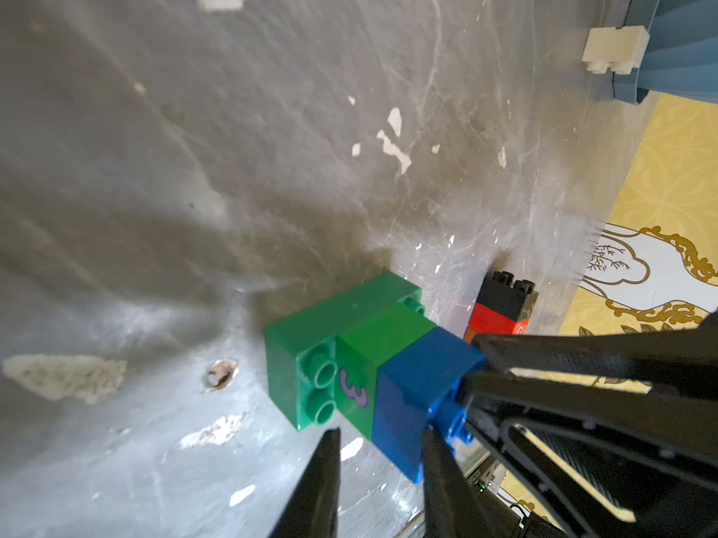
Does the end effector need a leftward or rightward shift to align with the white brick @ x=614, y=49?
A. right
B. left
A. right
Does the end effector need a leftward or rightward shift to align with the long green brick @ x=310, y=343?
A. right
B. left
B. left
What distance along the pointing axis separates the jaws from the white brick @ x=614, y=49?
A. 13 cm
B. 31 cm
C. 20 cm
C. 20 cm
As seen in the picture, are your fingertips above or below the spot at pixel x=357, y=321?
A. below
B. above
A. below
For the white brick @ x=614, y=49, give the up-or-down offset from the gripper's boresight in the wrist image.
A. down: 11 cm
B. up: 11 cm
B. up: 11 cm
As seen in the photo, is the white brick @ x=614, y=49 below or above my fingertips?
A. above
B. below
A. above
